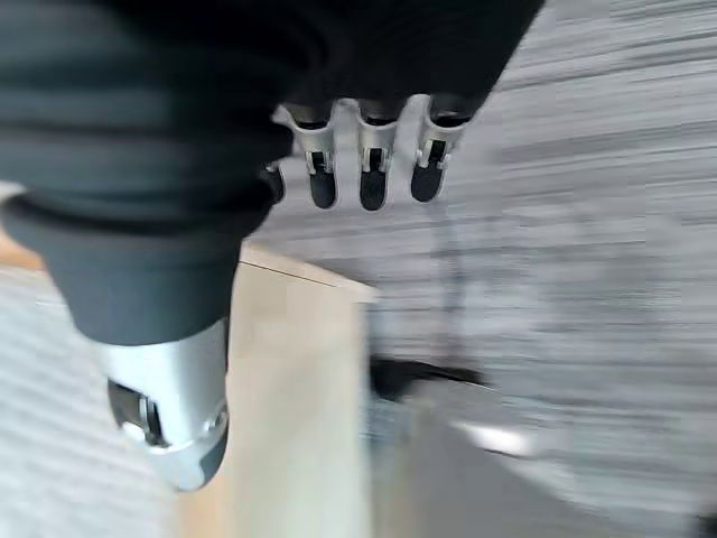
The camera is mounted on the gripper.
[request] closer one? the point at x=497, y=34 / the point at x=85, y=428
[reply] The point at x=497, y=34.
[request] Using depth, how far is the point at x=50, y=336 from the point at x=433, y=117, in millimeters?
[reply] Approximately 182 millimetres.
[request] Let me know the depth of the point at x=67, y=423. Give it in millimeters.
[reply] Approximately 154 millimetres.
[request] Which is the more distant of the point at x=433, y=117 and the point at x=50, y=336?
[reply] The point at x=50, y=336.
